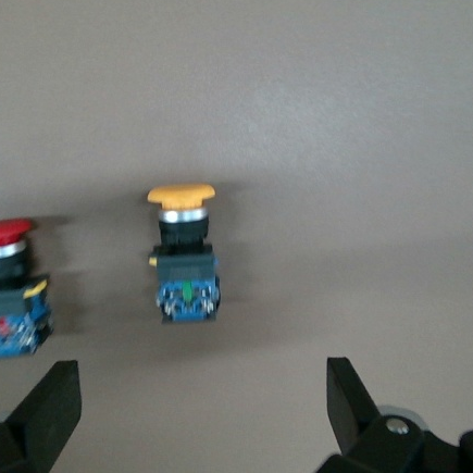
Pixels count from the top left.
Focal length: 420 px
To help someone find the yellow button near column 185, row 261, should I tell them to look right of the red-capped button near column 2, row 288 in the image? yes
If a scanner bar swept this photo starting at its right side, which would it pass over later, the red-capped button near column 2, row 288 or the yellow button near column 185, row 261? the red-capped button
